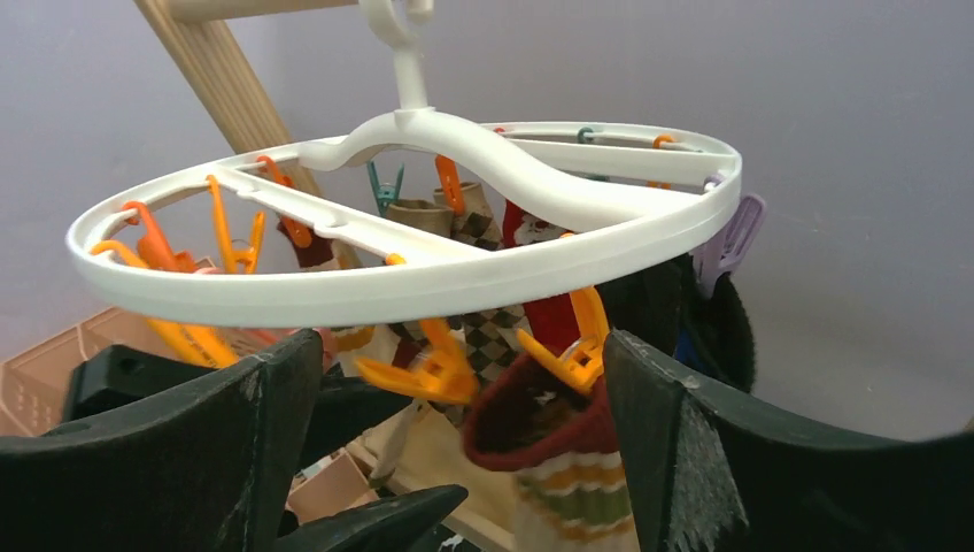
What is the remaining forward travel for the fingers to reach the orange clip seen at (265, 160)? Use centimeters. 22.3 centimeters.
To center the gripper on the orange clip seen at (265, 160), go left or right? Left.
